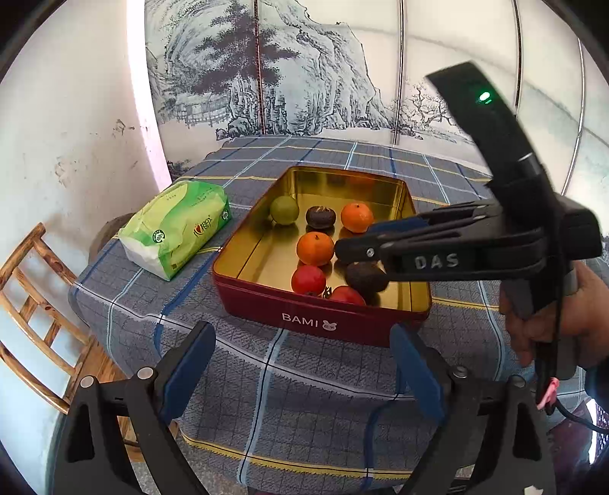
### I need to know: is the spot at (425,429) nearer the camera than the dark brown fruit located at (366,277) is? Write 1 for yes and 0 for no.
1

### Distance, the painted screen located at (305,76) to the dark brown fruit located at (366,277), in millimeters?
772 millimeters.

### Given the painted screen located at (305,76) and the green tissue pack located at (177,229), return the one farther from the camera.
The painted screen.

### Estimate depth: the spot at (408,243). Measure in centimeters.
10.1 centimeters.

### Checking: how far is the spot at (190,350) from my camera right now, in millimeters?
84 millimeters.

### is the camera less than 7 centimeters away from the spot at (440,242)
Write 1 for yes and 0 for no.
0

